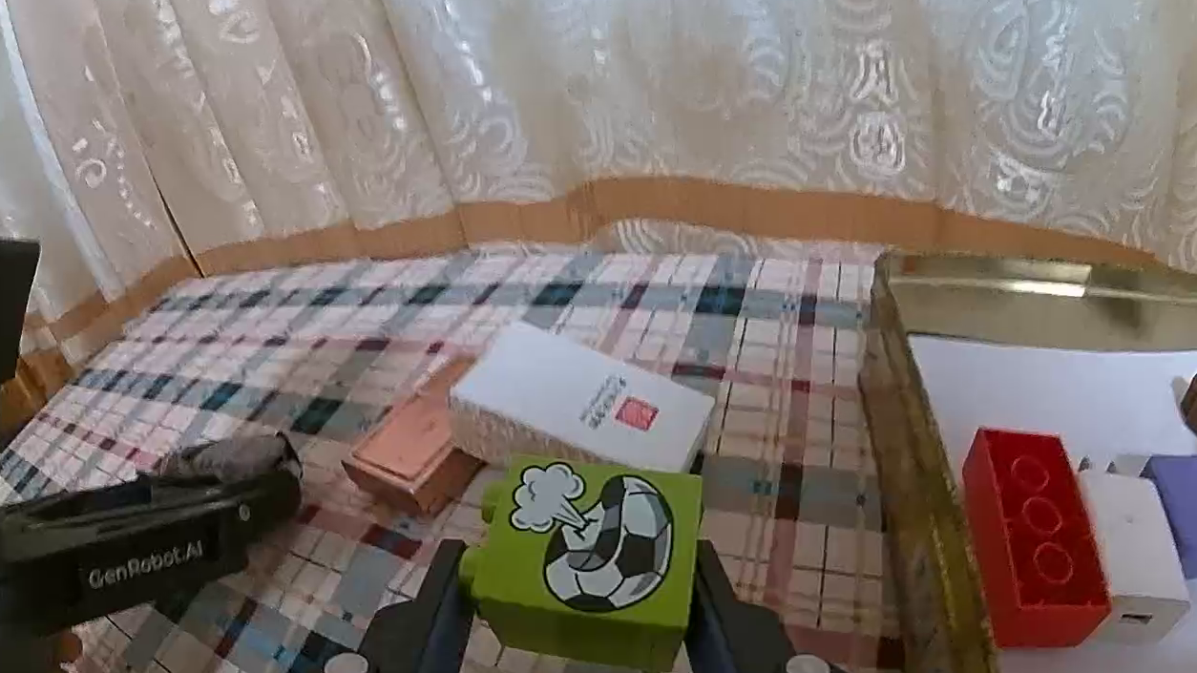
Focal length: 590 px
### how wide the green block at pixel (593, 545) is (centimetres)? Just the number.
3.9

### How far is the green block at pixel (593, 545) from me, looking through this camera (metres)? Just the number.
0.102

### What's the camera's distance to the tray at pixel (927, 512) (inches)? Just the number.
4.6

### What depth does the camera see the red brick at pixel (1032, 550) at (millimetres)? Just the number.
112

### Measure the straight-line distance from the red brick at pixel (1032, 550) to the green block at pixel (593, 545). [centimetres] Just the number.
11.4

